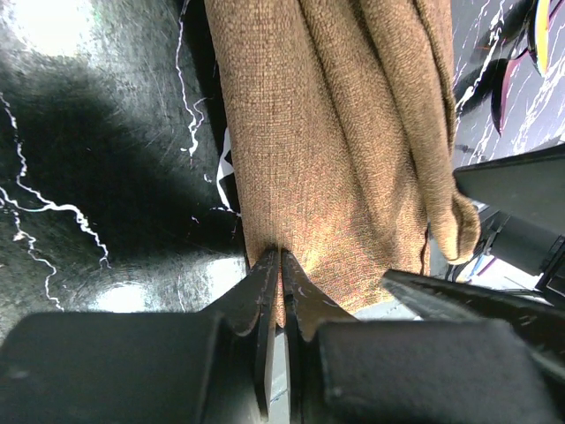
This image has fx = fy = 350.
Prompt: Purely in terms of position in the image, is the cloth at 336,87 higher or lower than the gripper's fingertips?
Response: higher

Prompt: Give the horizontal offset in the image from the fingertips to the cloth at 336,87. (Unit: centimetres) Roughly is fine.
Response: 2 to the right

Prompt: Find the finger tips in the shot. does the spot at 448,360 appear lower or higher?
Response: lower

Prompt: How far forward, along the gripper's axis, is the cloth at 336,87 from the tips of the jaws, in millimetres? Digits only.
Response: 17

